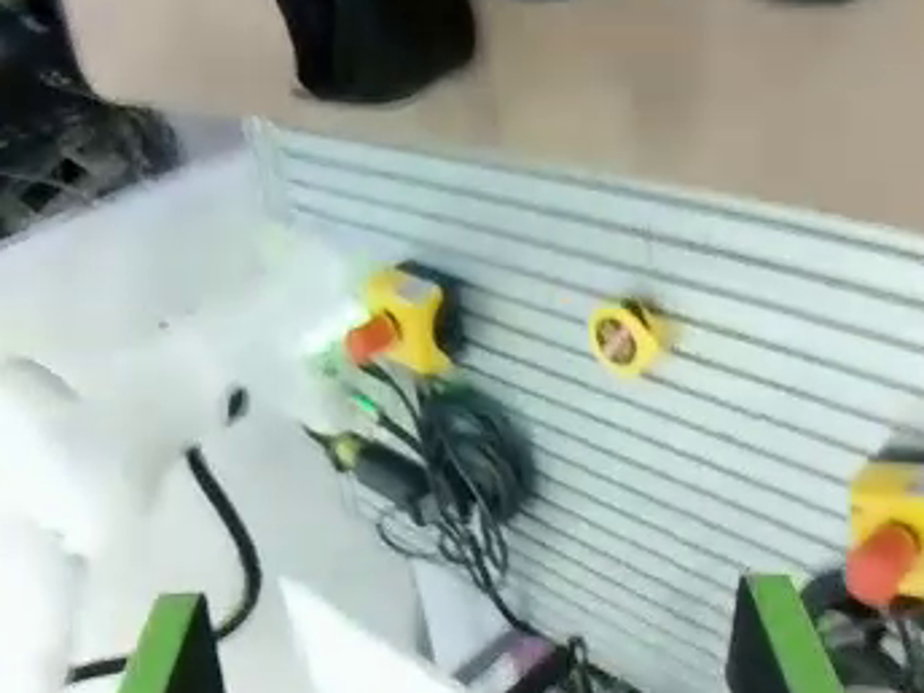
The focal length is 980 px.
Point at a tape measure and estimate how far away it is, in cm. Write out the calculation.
Pixel: (629, 337)
Endpoints: (598, 308), (652, 362)
Size in pixels = sqrt((652 - 598)^2 + (362 - 308)^2) = 76 px
Real size: about 5.6 cm
Depth = focal length * real size / size in pixels = 980 * 5.6 / 76 = 72.2 cm
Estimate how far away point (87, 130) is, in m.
3.14
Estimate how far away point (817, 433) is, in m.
0.65
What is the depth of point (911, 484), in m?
0.55
